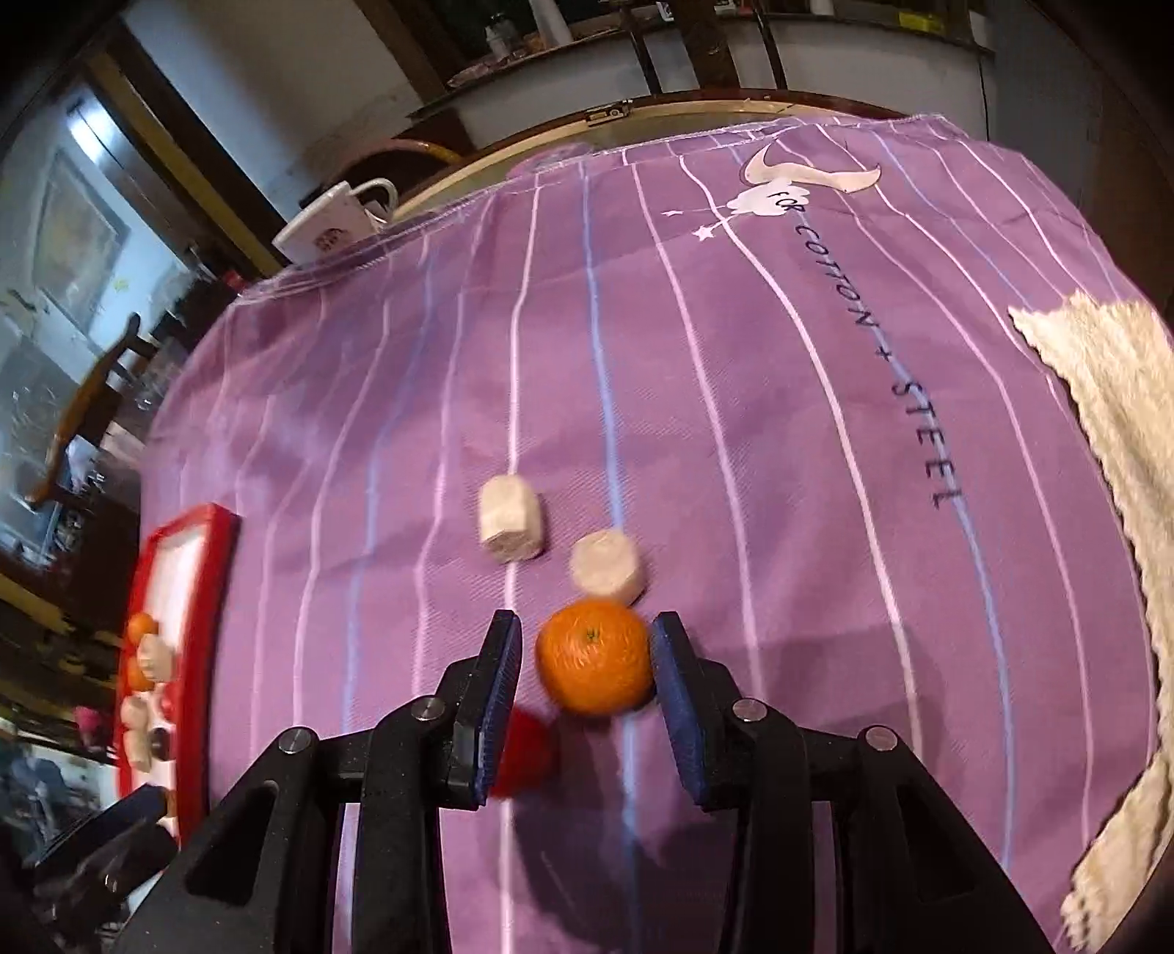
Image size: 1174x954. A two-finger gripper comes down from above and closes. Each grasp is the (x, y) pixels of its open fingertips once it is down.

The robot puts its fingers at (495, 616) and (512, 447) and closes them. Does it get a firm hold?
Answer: Yes

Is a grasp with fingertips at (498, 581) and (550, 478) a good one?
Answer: Yes

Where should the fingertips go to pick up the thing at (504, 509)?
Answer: [[473, 531], [572, 511]]

